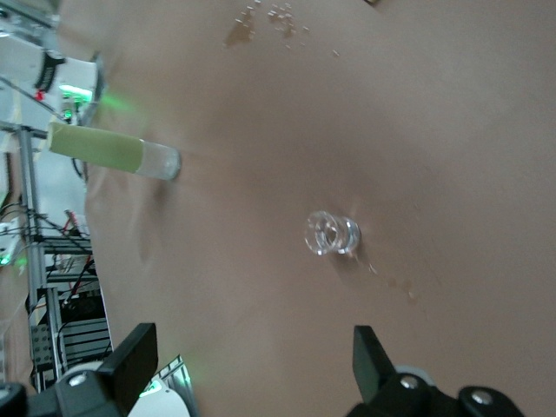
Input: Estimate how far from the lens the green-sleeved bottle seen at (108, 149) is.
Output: 60.9cm.
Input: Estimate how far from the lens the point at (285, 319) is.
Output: 49.1cm.
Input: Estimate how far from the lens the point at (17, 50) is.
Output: 90.8cm.
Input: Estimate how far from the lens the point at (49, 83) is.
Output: 99.3cm.
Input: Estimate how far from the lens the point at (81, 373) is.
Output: 10.5cm.
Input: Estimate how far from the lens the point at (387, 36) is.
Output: 43.3cm.
